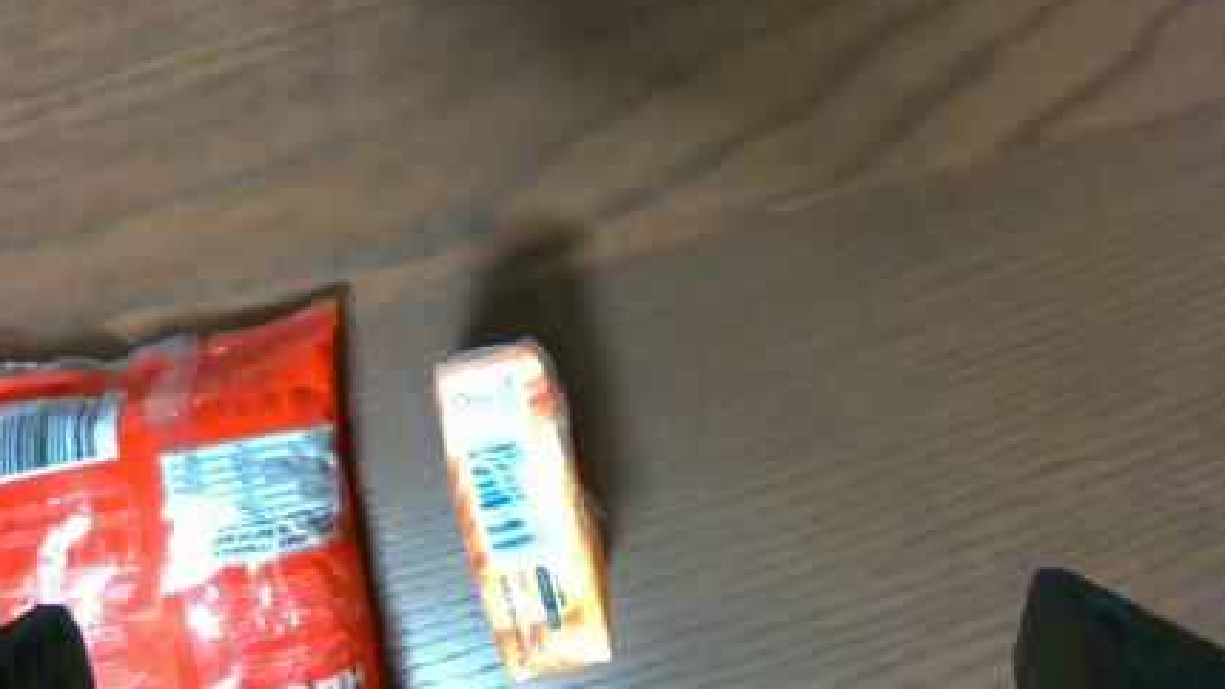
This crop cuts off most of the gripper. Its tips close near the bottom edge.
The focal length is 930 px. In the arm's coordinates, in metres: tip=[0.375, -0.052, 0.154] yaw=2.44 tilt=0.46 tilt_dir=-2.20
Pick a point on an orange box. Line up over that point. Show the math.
Orange box: pixel (517, 488)
Going straight down, the gripper lands at: (549, 503)
Gap right in the image ≈ -0.008 m
Gap up in the image ≈ 0.004 m
Image right, in the arm's axes = (cos(yaw), sin(yaw)) = (cos(2.44), sin(2.44)) = (-0.764, 0.645)
Image up, in the arm's axes = (-sin(yaw), cos(yaw)) = (-0.645, -0.764)
Move = gap right · image right + gap up · image up = -0.008 · (-0.764, 0.645) + 0.004 · (-0.645, -0.764) = (0.004, -0.008) m
New position = tip + move = (0.375, -0.052) + (0.004, -0.008) = (0.379, -0.060) m
Length of the move = √(0.004² + (-0.008)²) = 0.009 m
Already lined up (within 0.02 m)? 0.009 < 0.02, so yes
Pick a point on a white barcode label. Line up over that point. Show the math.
White barcode label: pixel (35, 437)
Going straight down, the gripper lands at: (549, 503)
Gap right in the image ≈ -0.133 m
Gap up in the image ≈ 0.012 m
Image right, in the arm's axes = (cos(yaw), sin(yaw)) = (cos(2.44), sin(2.44)) = (-0.764, 0.645)
Image up, in the arm's axes = (-sin(yaw), cos(yaw)) = (-0.645, -0.764)
Move = gap right · image right + gap up · image up = -0.133 · (-0.764, 0.645) + 0.012 · (-0.645, -0.764) = (0.094, -0.095) m
New position = tip + move = (0.375, -0.052) + (0.094, -0.095) = (0.469, -0.147) m
Length of the move = √(0.094² + (-0.095)²) = 0.134 m
Already lined up (within 0.02 m)? 0.134 ≥ 0.02, so no
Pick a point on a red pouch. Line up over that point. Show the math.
Red pouch: pixel (149, 462)
Going straight down, the gripper lands at: (549, 503)
Gap right in the image ≈ -0.102 m
Gap up in the image ≈ 0.006 m
Image right, in the arm's axes = (cos(yaw), sin(yaw)) = (cos(2.44), sin(2.44)) = (-0.764, 0.645)
Image up, in the arm's axes = (-sin(yaw), cos(yaw)) = (-0.645, -0.764)
Move = gap right · image right + gap up · image up = -0.102 · (-0.764, 0.645) + 0.006 · (-0.645, -0.764) = (0.074, -0.070) m
New position = tip + move = (0.375, -0.052) + (0.074, -0.070) = (0.449, -0.122) m
Length of the move = √(0.074² + (-0.070)²) = 0.102 m
Already lined up (within 0.02 m)? 0.102 ≥ 0.02, so no
